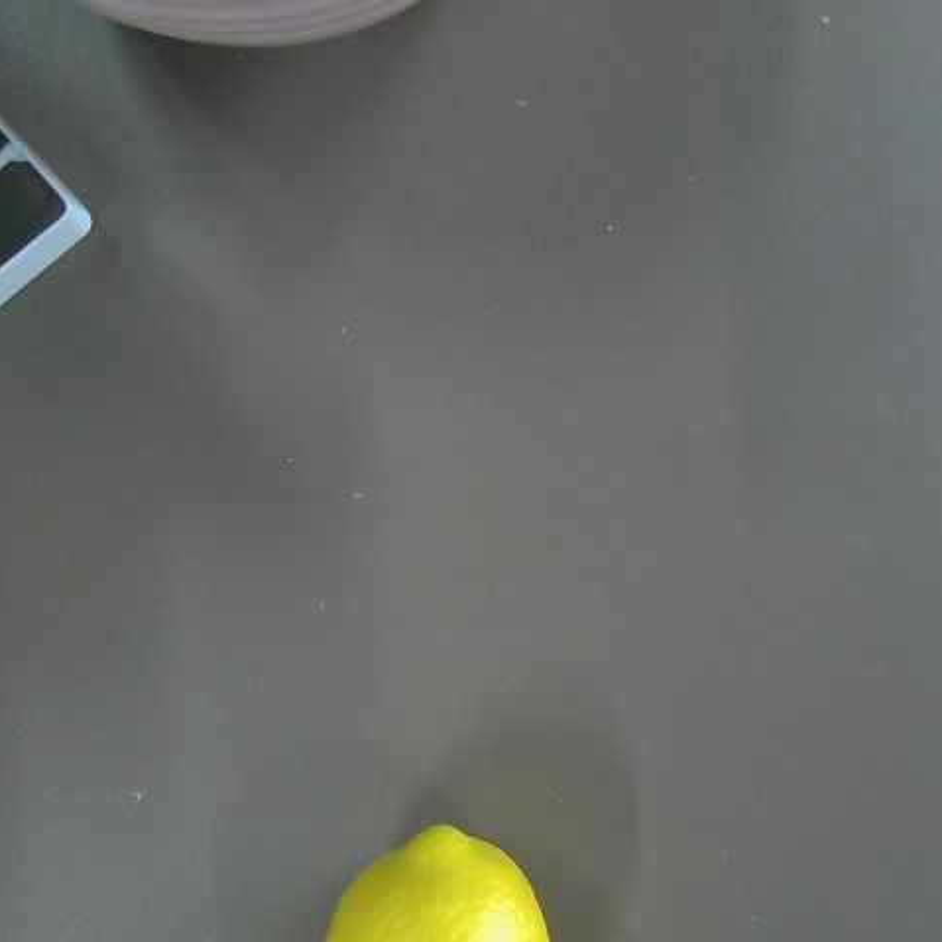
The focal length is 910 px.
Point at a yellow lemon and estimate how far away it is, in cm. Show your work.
Location: (443, 889)
Edges: (351, 883), (528, 883)
Size in the image = 528 - 351 = 177 px
Real size ≈ 4.9 cm
Depth = focal length · real size / size in the image = 910 · 4.9 / 177 = 25.2 cm
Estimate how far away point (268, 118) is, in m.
0.288
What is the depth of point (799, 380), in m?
0.302
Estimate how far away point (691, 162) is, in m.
0.302
